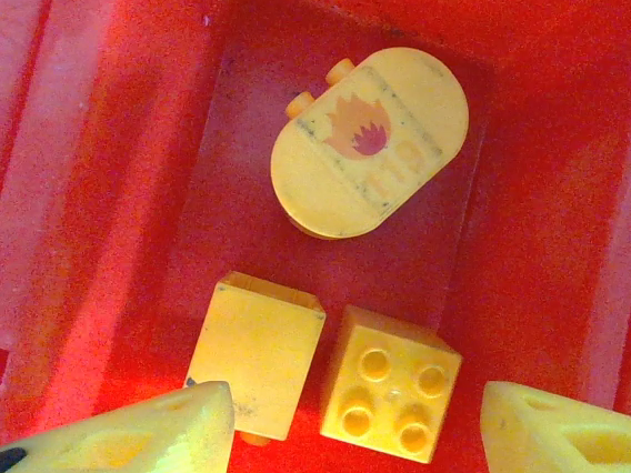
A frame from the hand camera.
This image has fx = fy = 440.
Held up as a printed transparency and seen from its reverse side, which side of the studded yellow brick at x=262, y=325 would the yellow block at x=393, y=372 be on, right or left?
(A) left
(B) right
(A) left
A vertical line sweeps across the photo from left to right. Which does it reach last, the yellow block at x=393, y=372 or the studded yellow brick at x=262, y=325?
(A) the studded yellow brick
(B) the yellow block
(B) the yellow block
